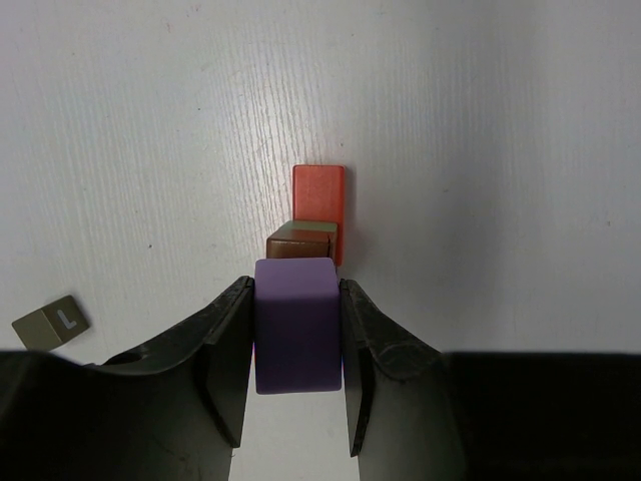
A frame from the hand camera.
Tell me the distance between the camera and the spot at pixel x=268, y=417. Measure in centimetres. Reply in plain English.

29.4 centimetres.

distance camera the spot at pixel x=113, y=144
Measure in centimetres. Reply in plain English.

Somewhere near 26.5 centimetres.

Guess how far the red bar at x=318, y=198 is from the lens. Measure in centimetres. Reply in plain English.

Roughly 22.8 centimetres.

